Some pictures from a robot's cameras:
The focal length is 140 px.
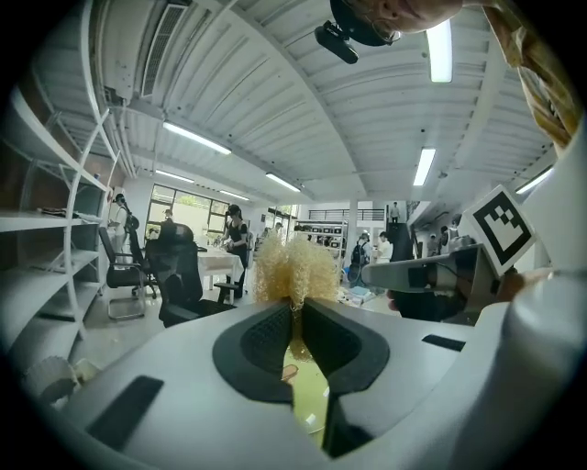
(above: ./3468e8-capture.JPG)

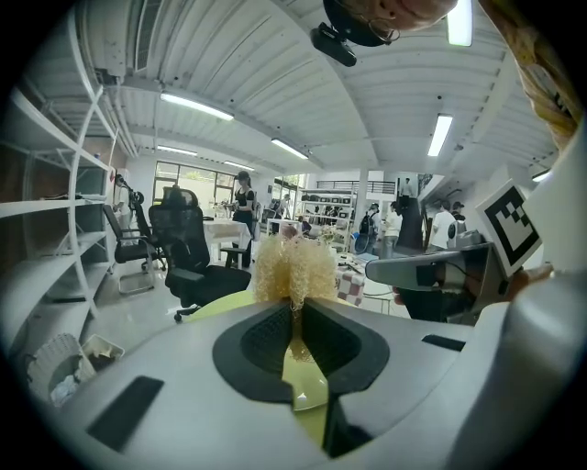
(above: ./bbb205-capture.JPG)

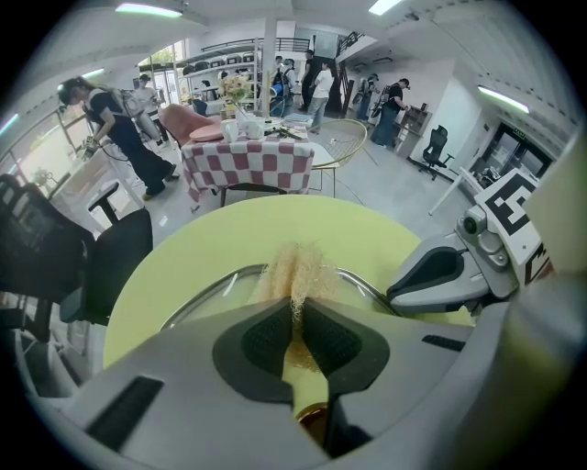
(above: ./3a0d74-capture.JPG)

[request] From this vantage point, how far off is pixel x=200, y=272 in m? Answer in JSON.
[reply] {"estimate_m": 0.15}
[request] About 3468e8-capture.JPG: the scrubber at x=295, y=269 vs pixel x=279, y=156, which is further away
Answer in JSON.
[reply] {"estimate": "pixel x=279, y=156"}
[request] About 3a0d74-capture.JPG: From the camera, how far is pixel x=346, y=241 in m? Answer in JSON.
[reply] {"estimate_m": 0.20}
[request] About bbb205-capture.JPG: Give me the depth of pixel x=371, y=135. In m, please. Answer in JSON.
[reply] {"estimate_m": 2.32}
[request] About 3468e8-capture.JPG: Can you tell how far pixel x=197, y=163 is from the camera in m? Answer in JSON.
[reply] {"estimate_m": 3.23}
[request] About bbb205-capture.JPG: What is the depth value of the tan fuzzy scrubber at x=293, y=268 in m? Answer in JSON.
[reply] {"estimate_m": 0.11}
